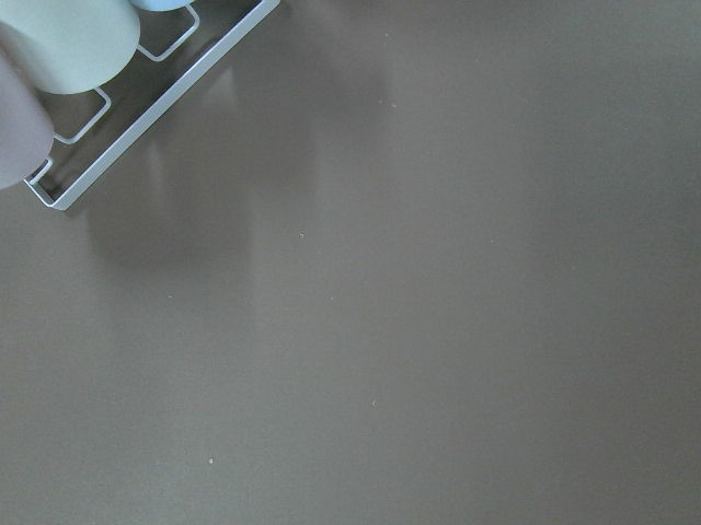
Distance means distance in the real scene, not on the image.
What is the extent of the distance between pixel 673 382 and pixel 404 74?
272mm

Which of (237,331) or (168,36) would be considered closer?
(237,331)

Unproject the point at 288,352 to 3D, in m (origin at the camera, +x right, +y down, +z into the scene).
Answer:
(-0.043, 0.061, 0.354)

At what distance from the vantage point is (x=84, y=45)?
0.275 m

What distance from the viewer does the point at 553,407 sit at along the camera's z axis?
1.086 ft

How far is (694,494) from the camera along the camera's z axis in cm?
31.7

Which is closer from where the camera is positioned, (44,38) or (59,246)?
(44,38)

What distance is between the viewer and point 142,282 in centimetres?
37.0

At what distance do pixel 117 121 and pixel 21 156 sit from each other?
0.107 m

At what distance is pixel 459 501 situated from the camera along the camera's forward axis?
0.332 meters

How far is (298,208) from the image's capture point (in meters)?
0.362

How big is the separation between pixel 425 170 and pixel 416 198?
0.069 ft

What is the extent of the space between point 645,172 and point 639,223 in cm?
3.5

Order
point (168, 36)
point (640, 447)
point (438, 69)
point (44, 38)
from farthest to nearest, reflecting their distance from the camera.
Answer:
point (168, 36) > point (438, 69) > point (640, 447) > point (44, 38)

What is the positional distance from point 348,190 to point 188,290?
0.443ft

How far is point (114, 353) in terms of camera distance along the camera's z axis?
1.207 ft

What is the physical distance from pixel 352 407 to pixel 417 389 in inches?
1.81

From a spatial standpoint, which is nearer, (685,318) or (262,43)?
(685,318)

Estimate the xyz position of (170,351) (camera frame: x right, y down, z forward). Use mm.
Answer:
(-129, 61, 363)

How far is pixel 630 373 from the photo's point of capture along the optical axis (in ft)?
1.075

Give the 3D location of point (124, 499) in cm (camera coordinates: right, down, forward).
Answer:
(-15.9, 16.5, 35.7)

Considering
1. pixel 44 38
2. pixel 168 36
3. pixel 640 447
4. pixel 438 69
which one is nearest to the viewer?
pixel 44 38

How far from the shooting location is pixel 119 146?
376mm
